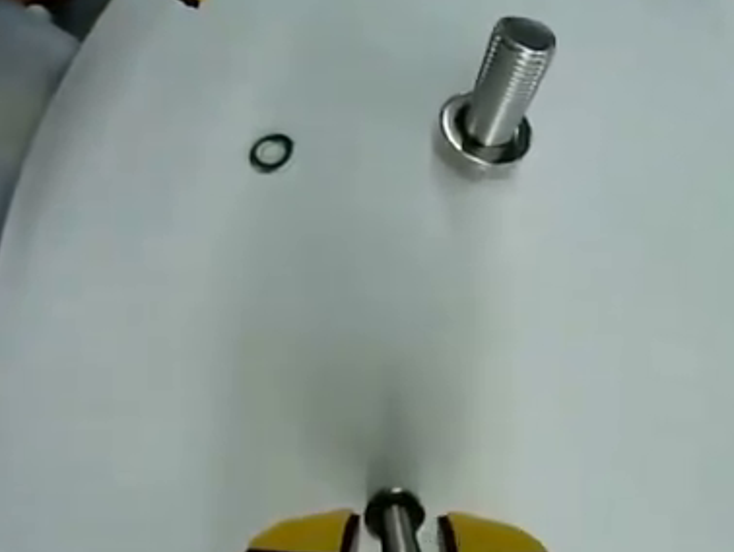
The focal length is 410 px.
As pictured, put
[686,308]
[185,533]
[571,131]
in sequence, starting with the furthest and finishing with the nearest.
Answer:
[571,131], [686,308], [185,533]

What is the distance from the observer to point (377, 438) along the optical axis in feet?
0.426

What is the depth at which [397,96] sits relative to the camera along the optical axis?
0.169 metres

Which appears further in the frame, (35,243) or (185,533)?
(35,243)

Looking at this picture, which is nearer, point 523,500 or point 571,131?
point 523,500

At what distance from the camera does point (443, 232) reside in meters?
0.150

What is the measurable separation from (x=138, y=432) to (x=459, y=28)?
0.771 feet

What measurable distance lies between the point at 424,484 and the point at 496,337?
57 mm

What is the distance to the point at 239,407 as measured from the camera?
0.134 metres

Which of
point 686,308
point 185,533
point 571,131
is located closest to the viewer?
point 185,533

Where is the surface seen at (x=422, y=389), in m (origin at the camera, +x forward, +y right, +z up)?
(0.134, 0.019, -0.038)

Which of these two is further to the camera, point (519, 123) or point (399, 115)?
point (399, 115)

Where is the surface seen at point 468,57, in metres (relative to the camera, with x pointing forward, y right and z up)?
(0.177, 0.048, 0.108)

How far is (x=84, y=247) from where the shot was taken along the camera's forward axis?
154mm

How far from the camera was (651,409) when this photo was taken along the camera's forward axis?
0.425 feet

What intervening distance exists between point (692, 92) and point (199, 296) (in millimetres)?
293

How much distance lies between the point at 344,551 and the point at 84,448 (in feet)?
0.411

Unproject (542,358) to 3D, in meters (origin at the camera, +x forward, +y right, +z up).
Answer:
(0.136, 0.063, -0.028)

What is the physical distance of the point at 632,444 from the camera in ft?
0.413

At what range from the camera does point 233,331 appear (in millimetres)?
141

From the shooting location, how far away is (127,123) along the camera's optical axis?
173 mm

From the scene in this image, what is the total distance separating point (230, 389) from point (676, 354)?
0.179m

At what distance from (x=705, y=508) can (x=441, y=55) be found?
244mm
